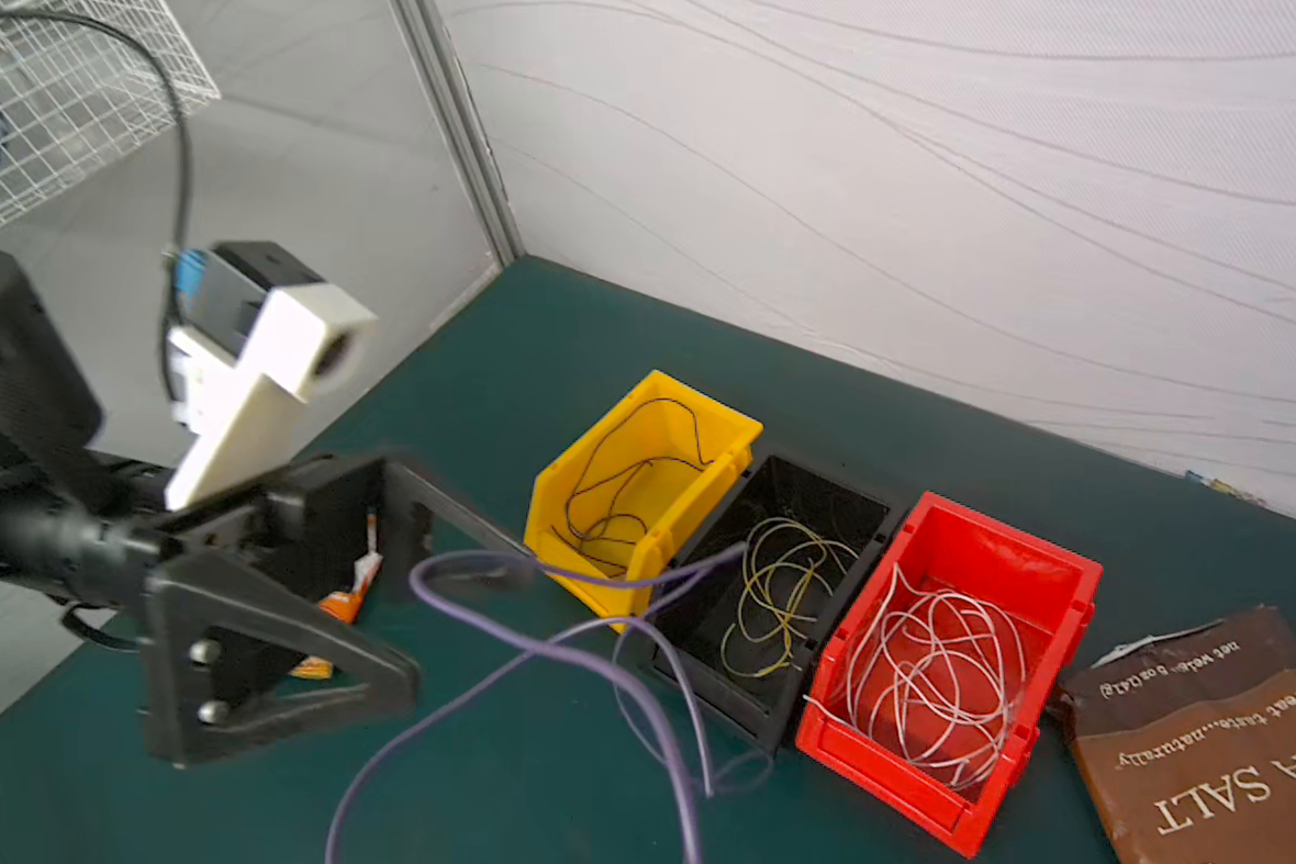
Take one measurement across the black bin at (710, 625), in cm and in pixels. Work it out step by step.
True size ≈ 18.6 cm
Opposite edges: (705, 701), (824, 472)
Apparent size = sqrt((824 - 705)^2 + (701 - 472)^2) = 258 px
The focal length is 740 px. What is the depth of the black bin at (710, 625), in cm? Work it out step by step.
Distance = focal length * true size / apparent size = 740 * 18.6 / 258 = 53.3 cm
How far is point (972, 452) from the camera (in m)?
0.654
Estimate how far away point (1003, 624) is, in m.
0.536
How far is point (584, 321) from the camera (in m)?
0.856
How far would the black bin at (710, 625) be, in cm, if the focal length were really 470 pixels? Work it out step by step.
Distance = focal length * true size / apparent size = 470 * 18.6 / 258 = 33.9 cm
